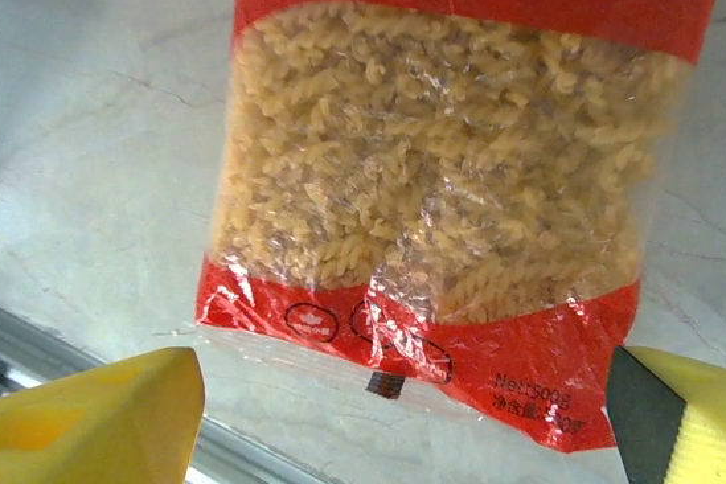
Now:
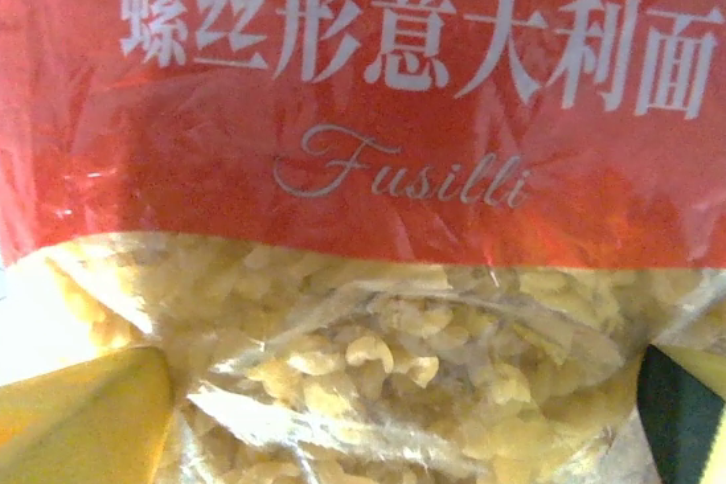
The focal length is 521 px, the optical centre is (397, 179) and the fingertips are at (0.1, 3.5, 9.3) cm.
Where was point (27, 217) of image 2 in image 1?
[258, 2]
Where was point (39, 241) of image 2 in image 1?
[263, 12]
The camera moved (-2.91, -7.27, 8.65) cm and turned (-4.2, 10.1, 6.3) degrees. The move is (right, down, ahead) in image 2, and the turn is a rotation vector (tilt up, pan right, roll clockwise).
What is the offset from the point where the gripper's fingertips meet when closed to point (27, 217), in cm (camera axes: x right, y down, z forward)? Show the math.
Same point in image 1: (258, 2)
Lens distortion: small
Corrected for the turn = (258, 2) rotated by (4.2, -10.1, -6.3) degrees = (125, -33)
Shift in y = -33 - 217 = -250 px
Pixels from centre = -33 - 179 = -212 px
Depth = (focal length * move down - pixels from centre * move ahead) / shift = (521 * (-7.27) - (-212) * 8.65) / (-250) = (-3787.67 - (-1833.8)) / (-250) = -1953.87 / (-250) = 7.8 cm
Right of the camera = (x - centre x) * depth / focal length = (27 - 397) * 7.8 / 521 = -5.5 cm
Down from the camera = (y - centre y) * depth / focal length = (217 - 179) * 7.8 / 521 = 0.6 cm
Offset = (right, down, depth) - fingertips = (-5.5, 0.6, 7.8) - (0.1, 3.5, 9.3) = (-5.6, -2.9, -1.5) cm
Between the fingers? no
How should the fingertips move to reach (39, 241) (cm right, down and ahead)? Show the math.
Same point in image 1: (263, 12)
Lens distortion: small
Corrected for the turn = (263, 12) rotated by (4.2, -10.1, -6.3) degrees = (132, -22)
Shift in y = -22 - 241 = -263 px
Pixels from centre = -22 - 179 = -201 px
Depth = (focal length * move down - pixels from centre * move ahead) / shift = (521 * (-7.27) - (-201) * 8.65) / (-263) = (-3787.67 - (-1738.65)) / (-263) = -2049.02 / (-263) = 7.8 cm
Right of the camera = (x - centre x) * depth / focal length = (39 - 397) * 7.8 / 521 = -5.4 cm
Down from the camera = (y - centre y) * depth / focal length = (241 - 179) * 7.8 / 521 = 0.9 cm
Offset = (right, down, depth) - fingertips = (-5.4, 0.9, 7.8) - (0.1, 3.5, 9.3) = (-5.5, -2.6, -1.5) cm
Between the fingers? no
